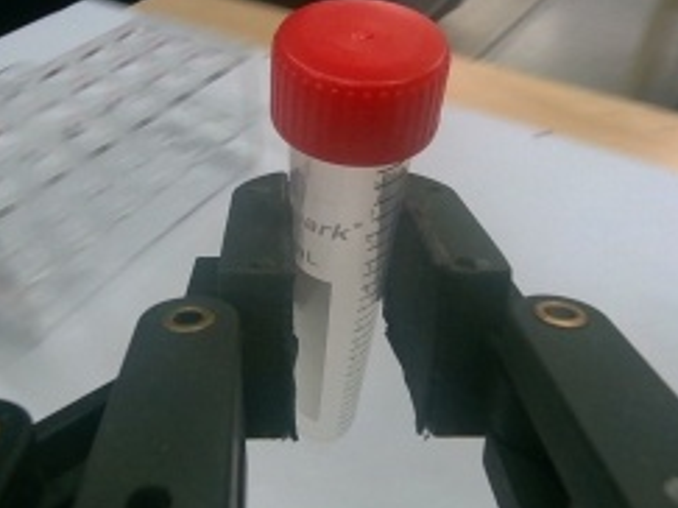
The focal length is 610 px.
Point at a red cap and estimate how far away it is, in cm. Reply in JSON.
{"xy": [358, 51], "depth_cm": 6.7}
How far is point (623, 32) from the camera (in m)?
1.96
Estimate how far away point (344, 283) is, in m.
0.09
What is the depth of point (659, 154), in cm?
37.7
